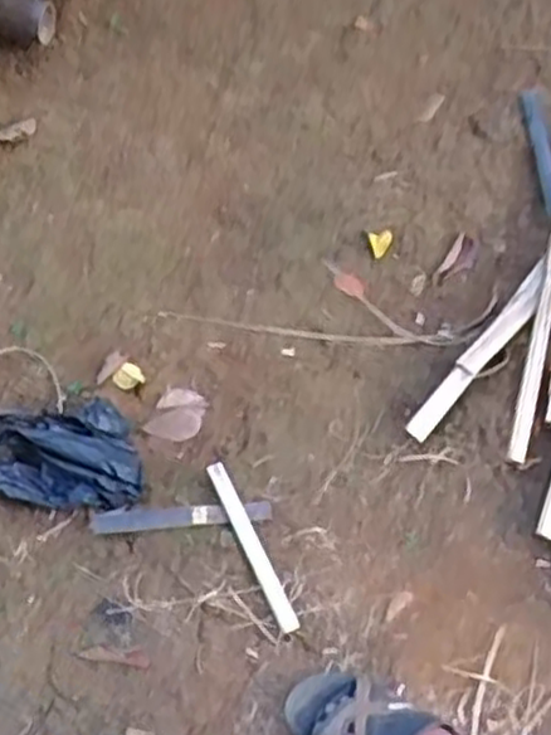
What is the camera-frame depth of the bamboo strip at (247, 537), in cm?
123.4
